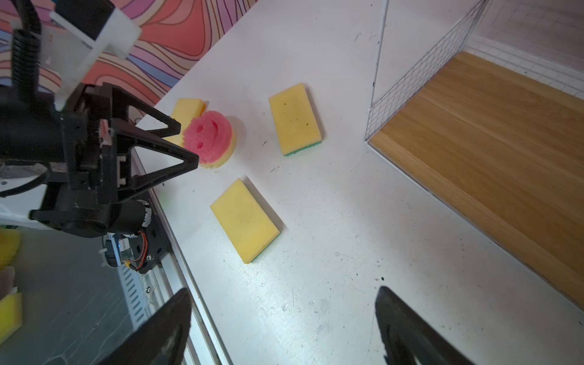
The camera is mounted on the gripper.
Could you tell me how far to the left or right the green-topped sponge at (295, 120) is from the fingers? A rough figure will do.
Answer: Roughly 2 cm right for the green-topped sponge at (295, 120).
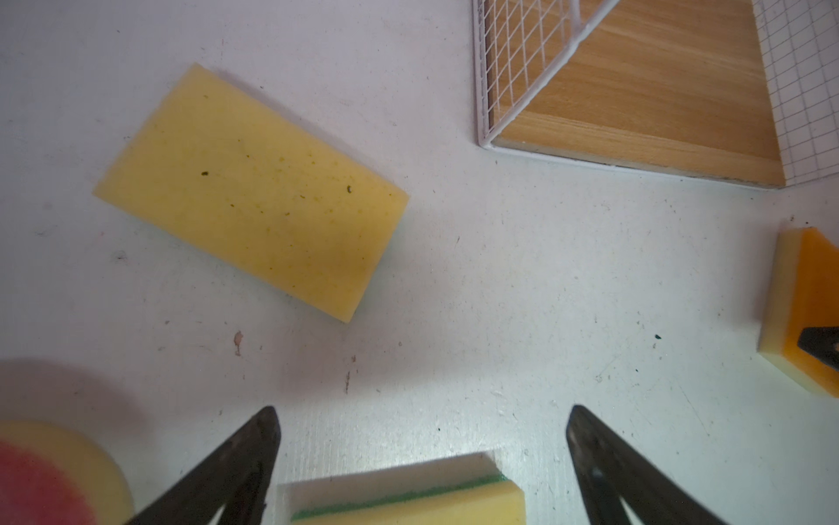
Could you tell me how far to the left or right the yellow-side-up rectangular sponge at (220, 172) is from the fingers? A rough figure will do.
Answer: Roughly 9 cm left for the yellow-side-up rectangular sponge at (220, 172).
